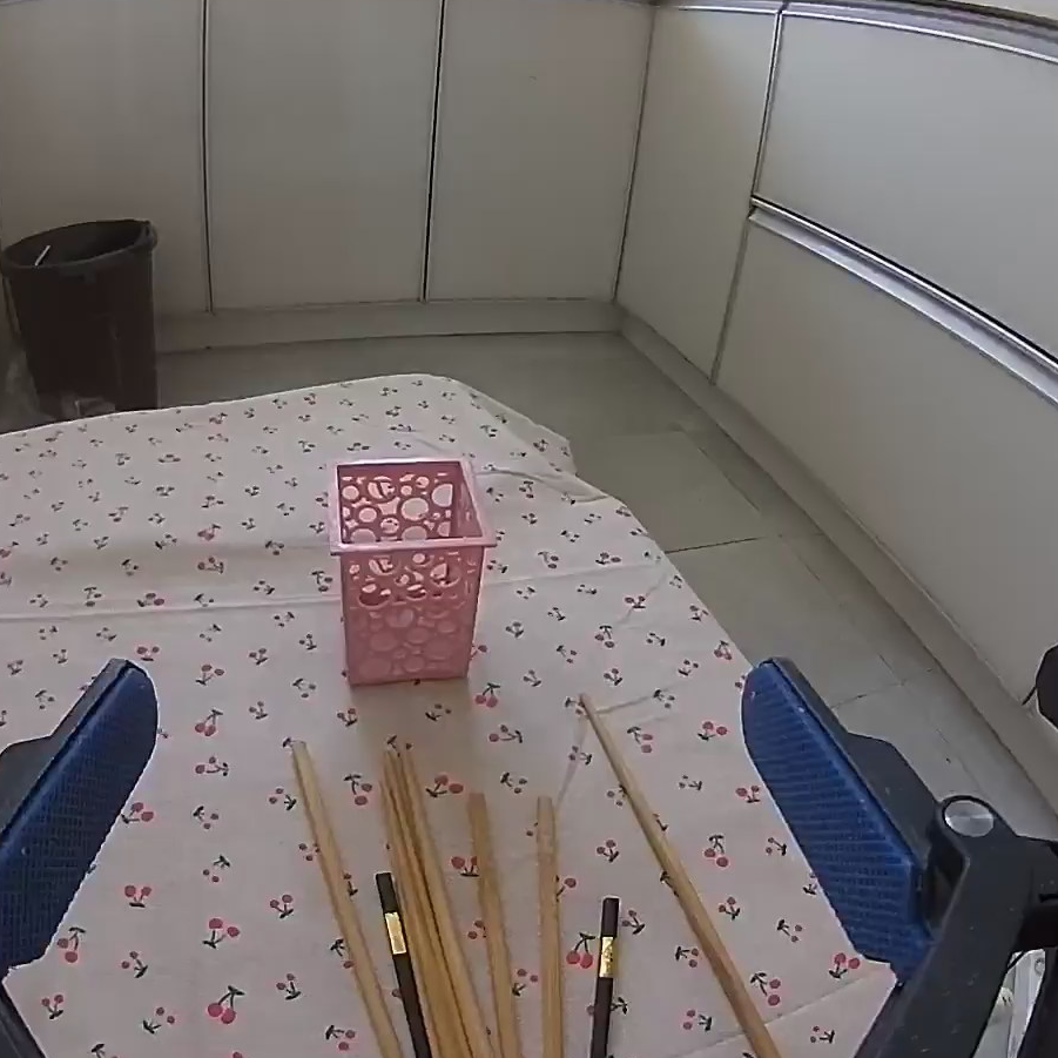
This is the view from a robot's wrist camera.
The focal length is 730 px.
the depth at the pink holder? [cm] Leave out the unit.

34.2

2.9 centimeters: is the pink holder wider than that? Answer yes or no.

yes

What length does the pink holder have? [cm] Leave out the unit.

12.2

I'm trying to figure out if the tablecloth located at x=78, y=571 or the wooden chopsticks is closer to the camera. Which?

wooden chopsticks

